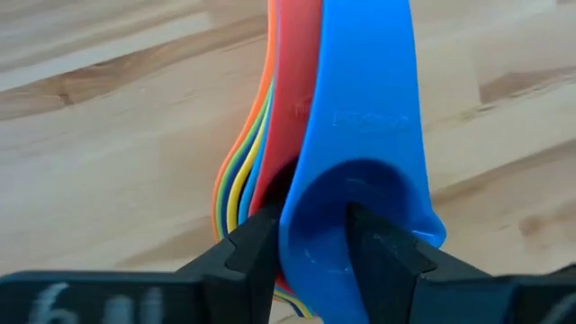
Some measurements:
Question: Whether the blue cup located at (x=360, y=108) is to the gripper's right.
Answer: yes

Question: Please tell me how far I should go up or down in the gripper's own frame to center on the blue cup located at (x=360, y=108). No need to be exact. Use a full sentence.
Answer: The gripper's vertical error to the blue cup located at (x=360, y=108), expressed in its own frame, is 4 cm up.

